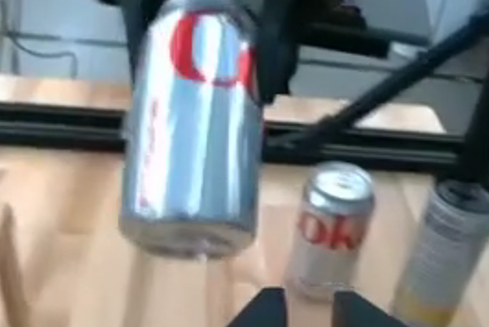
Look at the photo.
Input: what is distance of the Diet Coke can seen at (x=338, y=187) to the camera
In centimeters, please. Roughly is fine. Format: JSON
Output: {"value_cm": 51}
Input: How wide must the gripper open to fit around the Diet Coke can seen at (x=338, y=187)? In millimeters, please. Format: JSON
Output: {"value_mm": 58}
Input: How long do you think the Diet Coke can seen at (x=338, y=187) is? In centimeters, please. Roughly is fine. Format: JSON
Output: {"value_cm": 13}
